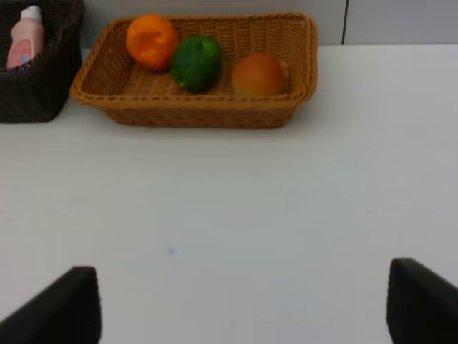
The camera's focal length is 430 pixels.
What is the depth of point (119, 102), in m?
0.50
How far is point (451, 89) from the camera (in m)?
0.55
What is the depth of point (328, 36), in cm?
62.2
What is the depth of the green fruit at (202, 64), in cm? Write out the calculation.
Real size: about 6.8 cm
Endpoints: (171, 64), (222, 64)
Size in the image = 222 - 171 = 51 px
Depth = focal length * real size / size in the image = 430 * 6.8 / 51 = 57.3 cm
